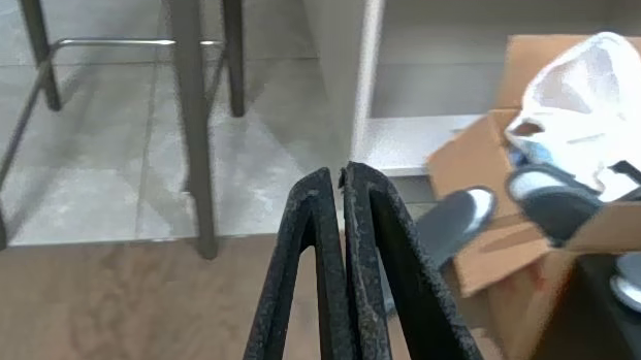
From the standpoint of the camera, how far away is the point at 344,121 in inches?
43.57

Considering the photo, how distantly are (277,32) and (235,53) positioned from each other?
42.1 centimetres

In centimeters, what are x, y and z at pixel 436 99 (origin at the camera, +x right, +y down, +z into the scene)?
(22.1, -15.2, 127.8)

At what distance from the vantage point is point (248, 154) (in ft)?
4.26

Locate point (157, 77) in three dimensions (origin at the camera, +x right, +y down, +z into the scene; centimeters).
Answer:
(-36.7, -23.1, 150.2)

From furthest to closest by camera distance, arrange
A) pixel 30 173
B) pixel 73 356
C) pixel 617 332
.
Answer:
1. pixel 30 173
2. pixel 73 356
3. pixel 617 332

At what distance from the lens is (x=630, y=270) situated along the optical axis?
706 millimetres

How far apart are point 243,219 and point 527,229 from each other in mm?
505

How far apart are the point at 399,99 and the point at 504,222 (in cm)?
46.5

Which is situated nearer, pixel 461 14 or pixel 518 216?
pixel 518 216

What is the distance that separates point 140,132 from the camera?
133.4cm

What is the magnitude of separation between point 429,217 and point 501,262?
143mm

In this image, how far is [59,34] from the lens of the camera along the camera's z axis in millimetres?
1648

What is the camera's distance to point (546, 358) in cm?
86.7

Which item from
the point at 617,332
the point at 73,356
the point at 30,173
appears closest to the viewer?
the point at 617,332

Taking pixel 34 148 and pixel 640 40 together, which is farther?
pixel 34 148

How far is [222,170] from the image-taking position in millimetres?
1253

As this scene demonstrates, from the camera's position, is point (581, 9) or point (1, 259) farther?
point (581, 9)

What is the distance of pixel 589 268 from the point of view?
0.76 meters

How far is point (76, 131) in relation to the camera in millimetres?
1330

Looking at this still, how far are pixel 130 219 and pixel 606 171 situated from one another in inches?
29.56

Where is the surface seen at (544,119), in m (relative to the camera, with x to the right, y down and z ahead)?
(0.319, -0.086, 0.958)

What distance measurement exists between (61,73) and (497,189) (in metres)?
1.04
